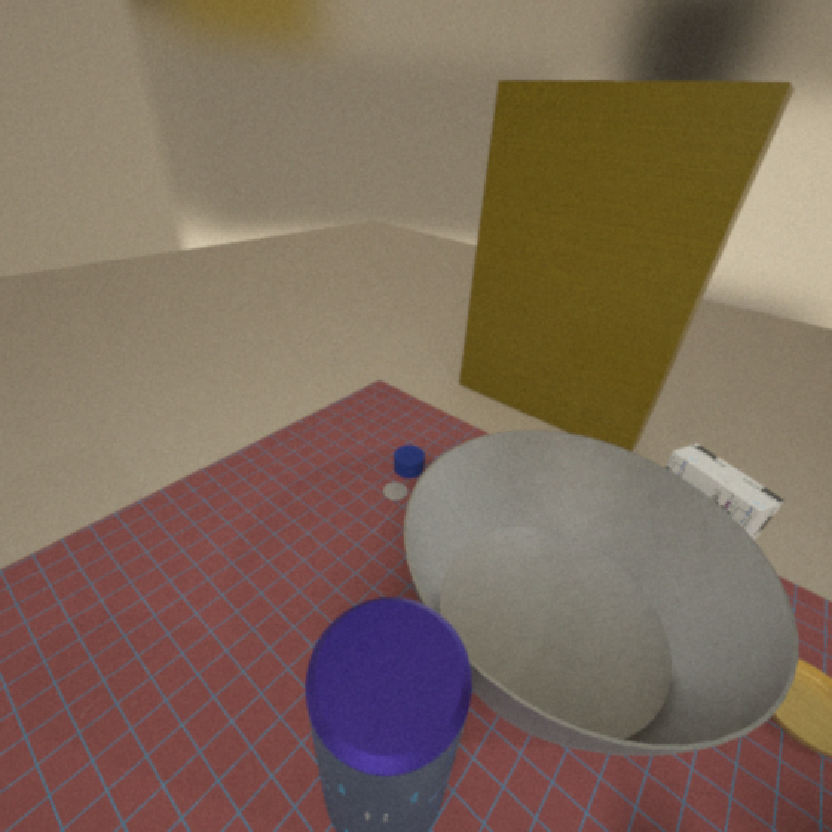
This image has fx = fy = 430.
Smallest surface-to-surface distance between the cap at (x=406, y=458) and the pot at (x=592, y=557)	81 millimeters
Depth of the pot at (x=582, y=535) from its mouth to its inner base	86 millimeters
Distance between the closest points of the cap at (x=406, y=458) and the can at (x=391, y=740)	208 millimeters
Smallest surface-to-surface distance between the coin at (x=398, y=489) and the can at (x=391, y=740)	177 millimeters
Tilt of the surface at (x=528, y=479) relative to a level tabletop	71 degrees
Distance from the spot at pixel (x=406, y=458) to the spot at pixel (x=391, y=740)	295 millimeters
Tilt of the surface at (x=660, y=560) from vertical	21 degrees
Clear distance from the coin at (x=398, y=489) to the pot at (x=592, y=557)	72 millimeters
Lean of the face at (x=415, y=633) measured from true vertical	90 degrees
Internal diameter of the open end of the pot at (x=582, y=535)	222 millimeters
